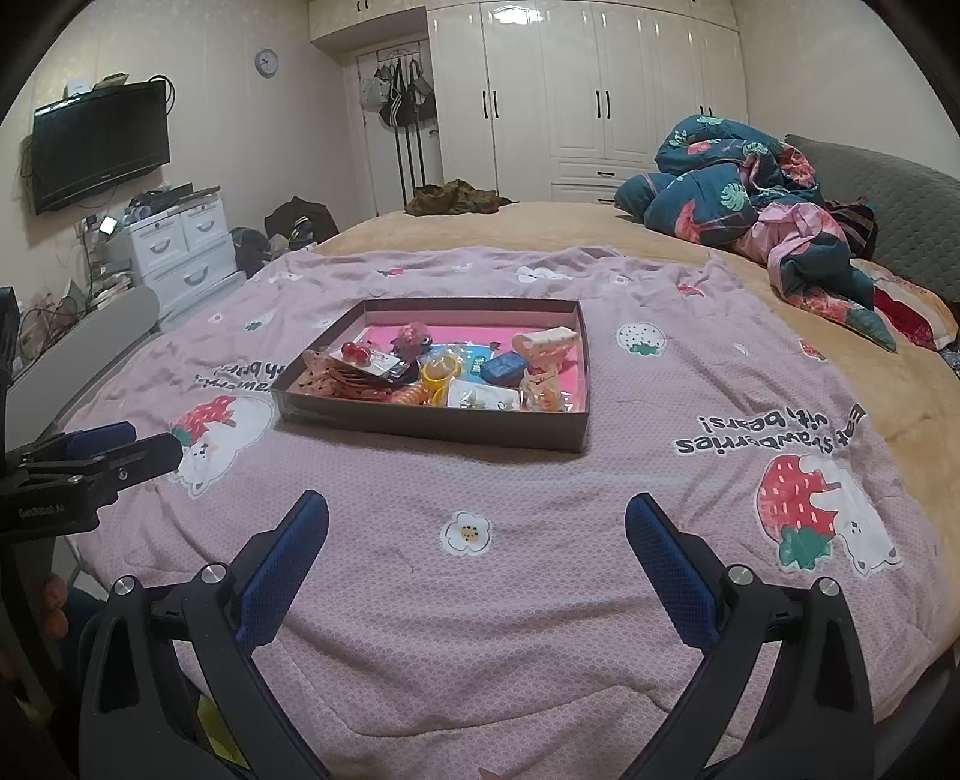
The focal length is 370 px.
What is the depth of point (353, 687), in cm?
14.4
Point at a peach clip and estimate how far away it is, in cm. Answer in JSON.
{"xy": [543, 342], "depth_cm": 35.8}
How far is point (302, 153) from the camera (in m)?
2.15
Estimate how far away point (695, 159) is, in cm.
91.5
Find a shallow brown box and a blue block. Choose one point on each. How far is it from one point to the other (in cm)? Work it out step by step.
Shallow brown box: at (432, 423), depth: about 30.1 cm
Blue block: at (504, 368), depth: about 35.1 cm
Gap across the image: about 7.9 cm
Depth gap = 35.1 - 30.1 = 5.0 cm
Straight-line distance = sqrt(gap across the image^2 + depth gap^2) = sqrt(7.9^2 + 5.0^2) = 9.3 cm
